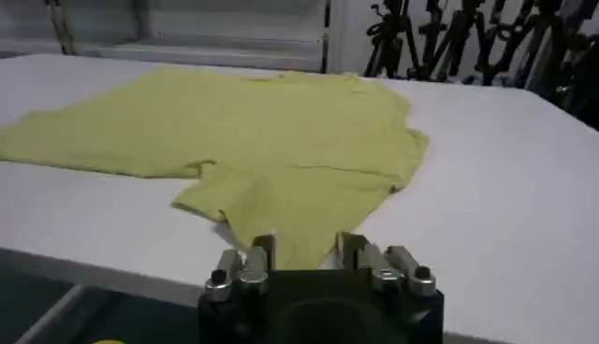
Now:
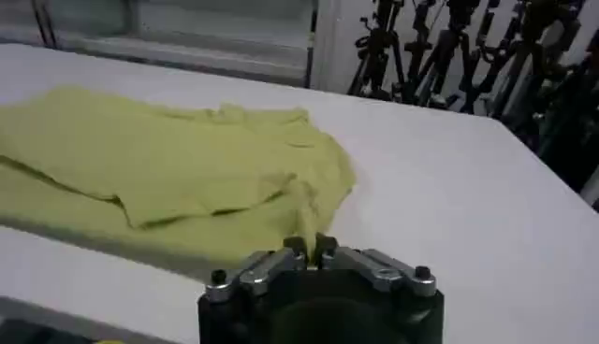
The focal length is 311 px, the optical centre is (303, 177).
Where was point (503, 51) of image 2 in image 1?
[519, 28]
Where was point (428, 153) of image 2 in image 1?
[468, 123]
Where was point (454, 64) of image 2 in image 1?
[469, 45]
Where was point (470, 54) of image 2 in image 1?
[485, 33]
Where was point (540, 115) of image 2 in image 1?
[564, 89]
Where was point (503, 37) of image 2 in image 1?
[518, 13]
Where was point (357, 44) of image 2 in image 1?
[369, 32]
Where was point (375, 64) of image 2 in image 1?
[389, 50]
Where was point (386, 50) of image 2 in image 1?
[400, 35]
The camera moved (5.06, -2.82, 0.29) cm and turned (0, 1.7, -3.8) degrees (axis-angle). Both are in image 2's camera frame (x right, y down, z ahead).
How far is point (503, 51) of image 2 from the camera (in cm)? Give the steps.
Match in image 1: (519, 28)
Lens distortion: small
With the camera's turn undone = (519, 28) rotated by (0, -1.7, 3.8) degrees = (515, 45)
Shift in x = 515 - 503 = 12 px
Pixels from centre = 515 - 303 = 212 px
Depth = (focal length * move right - pixels from centre * move ahead) / shift = (311 * 5.06 - 212 * 0.29) / 12 = (1573.66 - 61.48) / 12 = 1512.18 / 12 = 126.0 cm
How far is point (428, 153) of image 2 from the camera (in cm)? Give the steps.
Match in image 1: (468, 123)
Lens distortion: small
With the camera's turn undone = (468, 123) rotated by (0, -1.7, 3.8) degrees = (460, 134)
Shift in x = 460 - 428 = 32 px
Pixels from centre = 460 - 303 = 157 px
Depth = (focal length * move right - pixels from centre * move ahead) / shift = (311 * 5.06 - 157 * 0.29) / 32 = (1573.66 - 45.53) / 32 = 1528.13 / 32 = 47.8 cm
